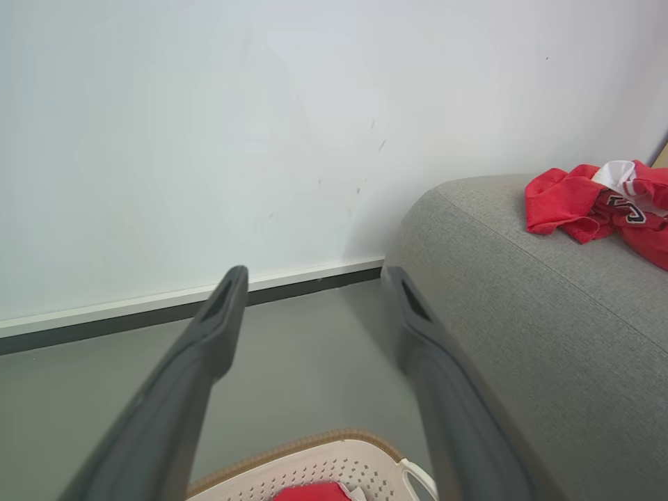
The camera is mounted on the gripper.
Figure out whether the spot at pixel <342, 244> or the spot at pixel <12, 367> is nearer the camera. Format: JSON

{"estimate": "spot at pixel <12, 367>"}

How far is the spot at pixel <273, 477> located from the spot at pixel <342, 244> (millimeters)? Roughly is fine. Format: JSON

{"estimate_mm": 465}

How much more remote from the camera is the spot at pixel <500, 90> than the spot at pixel <330, 133> (millimeters)? Roughly is fine. Format: JSON

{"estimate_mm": 134}

Depth of the spot at pixel <10, 461> from the viewer (millimeters)? Roughly is fine. Format: JSON

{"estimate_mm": 373}

Give me the range from the camera to the spot at pixel <273, 477>. Measure in millimeters. Roughly is fine. Format: JSON

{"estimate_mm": 356}

is the spot at pixel <591, 339> further away than 600mm from cam
Format: JSON

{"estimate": false}

